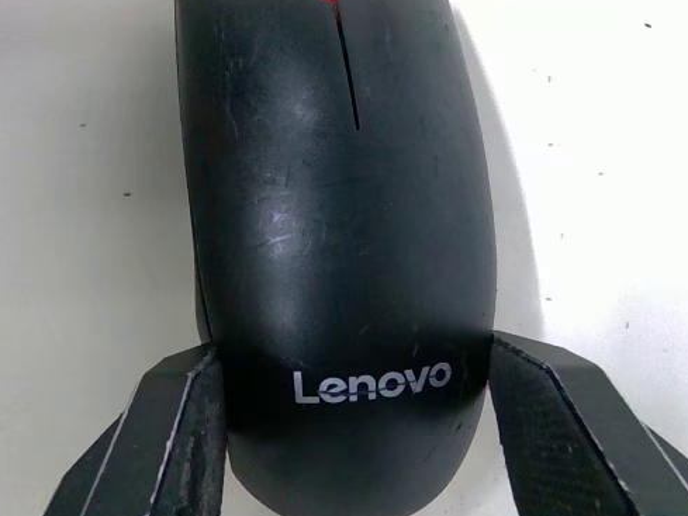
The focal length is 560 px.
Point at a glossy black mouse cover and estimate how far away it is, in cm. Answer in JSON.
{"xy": [338, 186], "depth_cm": 8.8}
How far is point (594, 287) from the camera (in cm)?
12.8
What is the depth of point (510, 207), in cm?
12.7
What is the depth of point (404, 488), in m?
0.09
